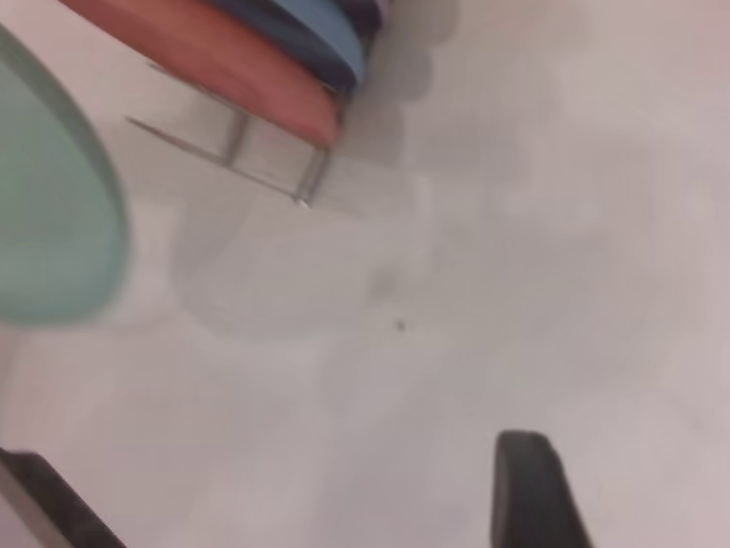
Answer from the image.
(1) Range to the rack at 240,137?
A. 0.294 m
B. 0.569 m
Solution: B
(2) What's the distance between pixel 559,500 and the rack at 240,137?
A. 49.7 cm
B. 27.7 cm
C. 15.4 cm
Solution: A
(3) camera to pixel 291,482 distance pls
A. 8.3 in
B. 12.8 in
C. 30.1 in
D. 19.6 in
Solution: D
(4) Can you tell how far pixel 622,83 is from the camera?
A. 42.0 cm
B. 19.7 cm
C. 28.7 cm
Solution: A
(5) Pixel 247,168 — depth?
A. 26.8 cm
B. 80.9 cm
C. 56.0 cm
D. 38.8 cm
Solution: C
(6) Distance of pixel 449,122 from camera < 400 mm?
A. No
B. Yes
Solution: A
